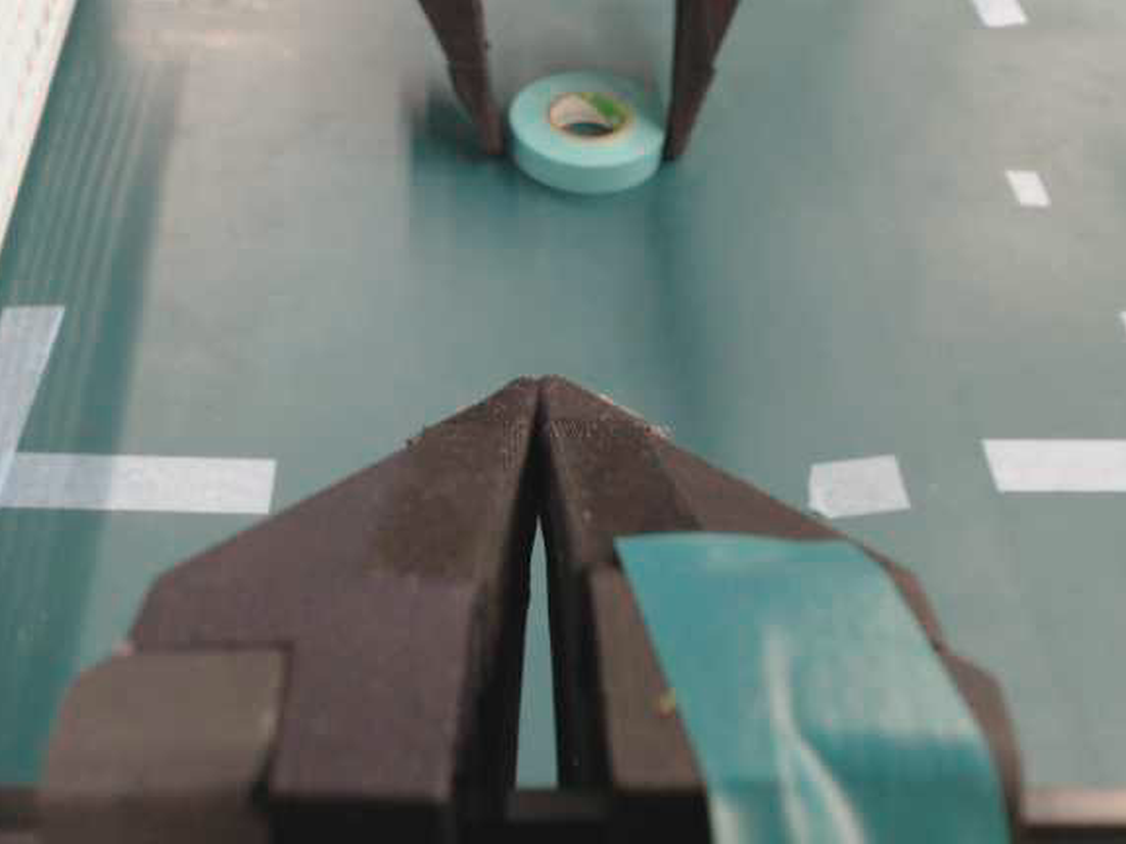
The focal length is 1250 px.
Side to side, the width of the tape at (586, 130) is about 5.0 cm.
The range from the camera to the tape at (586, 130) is 42.8 cm.
